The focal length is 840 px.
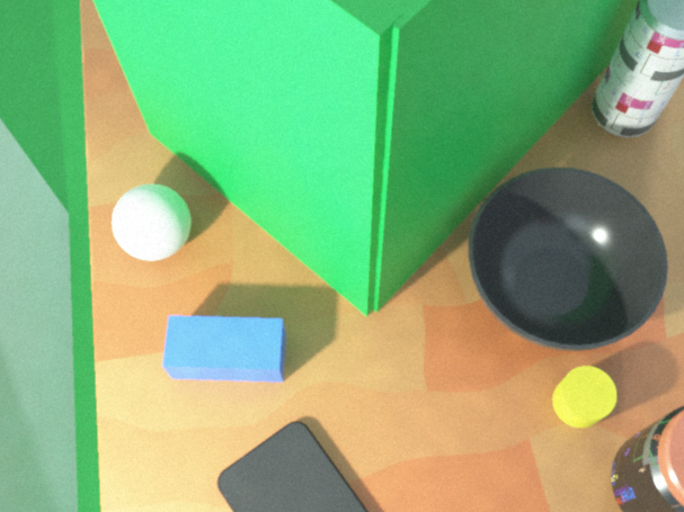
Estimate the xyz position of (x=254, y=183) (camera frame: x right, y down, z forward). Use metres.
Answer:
(-0.061, -0.050, 0.578)

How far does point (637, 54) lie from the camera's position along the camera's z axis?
589 millimetres

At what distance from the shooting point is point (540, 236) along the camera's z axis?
2.093ft

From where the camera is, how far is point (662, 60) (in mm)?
579

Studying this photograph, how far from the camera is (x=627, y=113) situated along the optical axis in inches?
25.33

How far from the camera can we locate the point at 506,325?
1.852 ft

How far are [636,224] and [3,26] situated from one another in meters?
1.35

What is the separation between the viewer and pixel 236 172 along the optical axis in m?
0.59

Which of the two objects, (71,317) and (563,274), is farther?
(71,317)

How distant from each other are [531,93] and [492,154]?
2.00 inches

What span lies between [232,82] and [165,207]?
0.16m

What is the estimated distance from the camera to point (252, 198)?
1.991 ft

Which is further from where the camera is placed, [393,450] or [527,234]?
[527,234]

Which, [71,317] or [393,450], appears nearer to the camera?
[393,450]

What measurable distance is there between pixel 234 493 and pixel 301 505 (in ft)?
0.15

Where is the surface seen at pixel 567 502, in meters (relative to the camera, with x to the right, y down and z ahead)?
(0.153, 0.167, 0.567)

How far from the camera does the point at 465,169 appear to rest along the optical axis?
54.8cm
